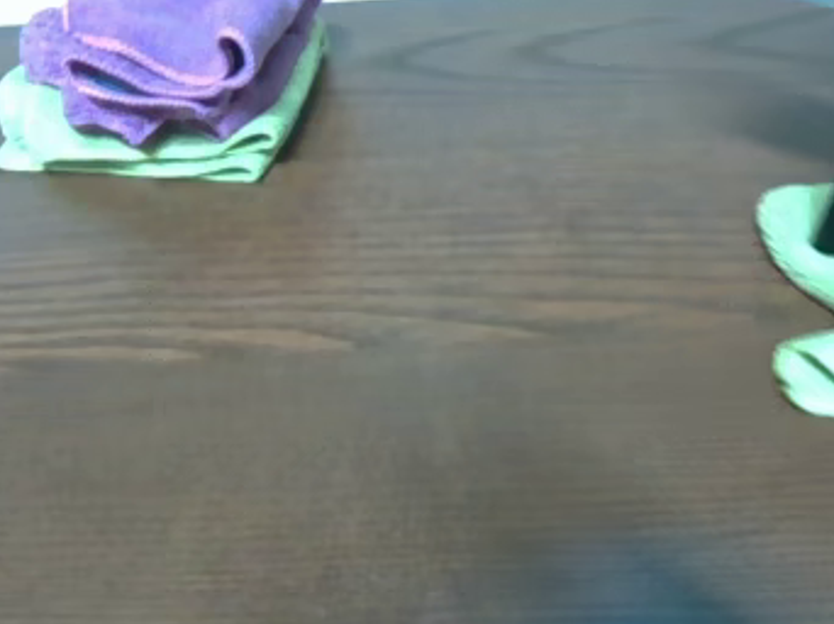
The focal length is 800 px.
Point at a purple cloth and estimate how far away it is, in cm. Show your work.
Pixel: (230, 42)
Edge pixels: (23, 57), (296, 57)
Apparent size = 296 - 23 = 273 px
Physical size ~ 13.3 cm
Depth = focal length * physical size / apparent size = 800 * 13.3 / 273 = 39.0 cm
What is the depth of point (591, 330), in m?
0.318
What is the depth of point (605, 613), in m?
0.237
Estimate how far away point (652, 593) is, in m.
0.240
